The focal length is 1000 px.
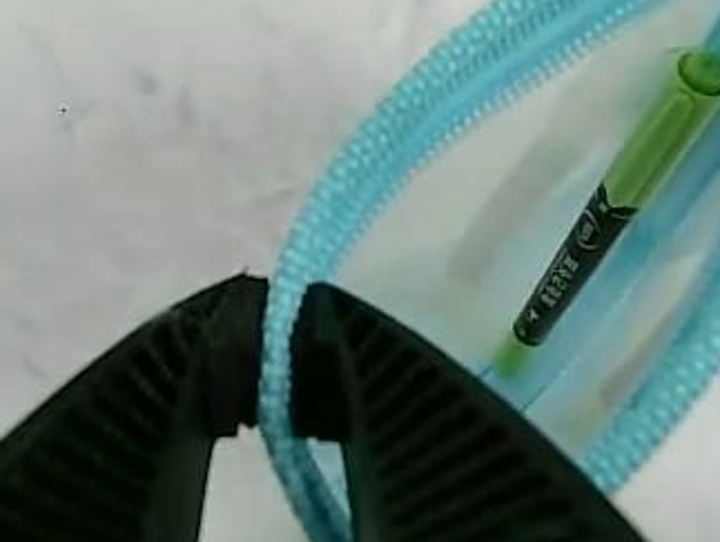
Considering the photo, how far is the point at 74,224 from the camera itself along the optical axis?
0.314m

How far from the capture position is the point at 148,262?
12.29 inches

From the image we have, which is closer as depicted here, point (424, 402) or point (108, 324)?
point (424, 402)

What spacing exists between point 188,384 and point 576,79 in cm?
22.7

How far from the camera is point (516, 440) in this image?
0.335 ft

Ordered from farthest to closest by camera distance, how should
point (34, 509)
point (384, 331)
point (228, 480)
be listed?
point (228, 480), point (384, 331), point (34, 509)

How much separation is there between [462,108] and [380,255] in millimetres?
169

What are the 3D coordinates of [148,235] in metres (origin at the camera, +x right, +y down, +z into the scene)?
(-0.066, -0.011, 0.312)

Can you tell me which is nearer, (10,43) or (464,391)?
(464,391)

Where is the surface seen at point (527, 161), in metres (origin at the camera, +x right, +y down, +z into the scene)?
(0.051, -0.033, 0.308)

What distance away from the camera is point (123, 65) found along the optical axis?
0.315 metres

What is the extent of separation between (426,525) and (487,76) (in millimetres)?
70

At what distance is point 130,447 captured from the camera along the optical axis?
3.97 inches

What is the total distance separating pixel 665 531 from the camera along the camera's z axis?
0.993 feet

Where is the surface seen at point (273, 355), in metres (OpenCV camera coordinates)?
(-0.011, 0.011, 0.129)

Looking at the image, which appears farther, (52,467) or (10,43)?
(10,43)

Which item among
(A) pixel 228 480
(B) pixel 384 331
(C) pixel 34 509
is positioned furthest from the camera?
(A) pixel 228 480

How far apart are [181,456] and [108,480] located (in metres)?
0.011

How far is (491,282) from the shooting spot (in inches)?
12.11

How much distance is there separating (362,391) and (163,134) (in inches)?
8.59

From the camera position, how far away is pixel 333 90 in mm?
312

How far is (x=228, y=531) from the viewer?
1.010 feet

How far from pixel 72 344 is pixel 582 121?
0.171 m
